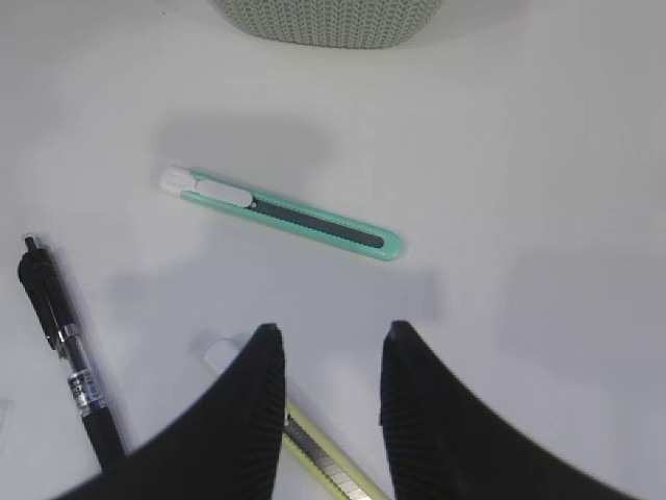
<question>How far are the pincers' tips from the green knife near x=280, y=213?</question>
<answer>approximately 0.148 meters</answer>
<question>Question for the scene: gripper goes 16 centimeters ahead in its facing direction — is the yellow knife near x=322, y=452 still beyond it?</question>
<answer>no</answer>
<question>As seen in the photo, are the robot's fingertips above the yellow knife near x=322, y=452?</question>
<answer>yes</answer>
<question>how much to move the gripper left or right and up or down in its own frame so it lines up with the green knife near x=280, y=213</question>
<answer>0.023 meters to the left, 0.027 meters down</answer>
